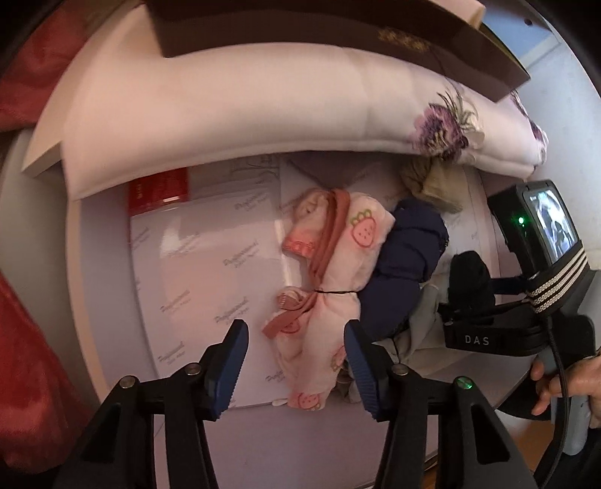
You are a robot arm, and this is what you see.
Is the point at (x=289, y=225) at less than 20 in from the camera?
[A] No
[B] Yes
B
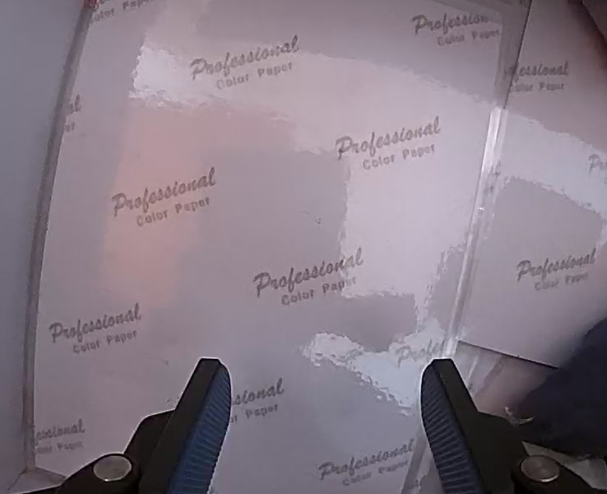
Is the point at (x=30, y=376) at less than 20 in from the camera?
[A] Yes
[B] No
A
